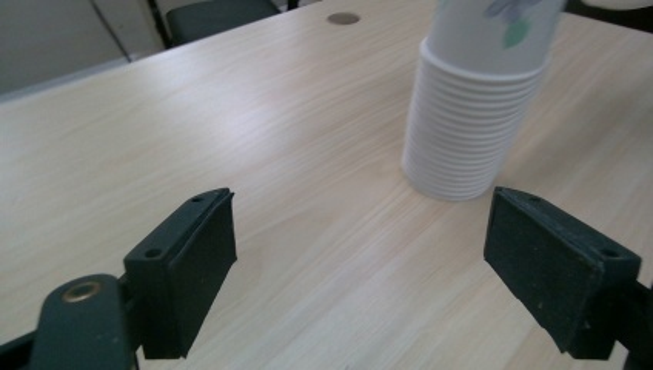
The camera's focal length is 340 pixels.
I'm wondering how far the surface at 358,104 is from the surface at 629,187. Report lengths in cm. Round it. Just the number.
23
Distance, the surface at 122,45 to the surface at 96,48? Report lengths in cm. Round it. Just the number.
10
The surface at 94,127 is how far from the surface at 472,304? Report lengths in cm. Round it. Just the number.
37
In this image, which is closer: the surface at 472,304 or the surface at 96,48?
surface at 472,304
What's the camera's distance to the surface at 505,16? Report lengths in cm. Round it. Just the number.
16
nearer the camera? the surface at 358,104 or the surface at 629,187
surface at 629,187
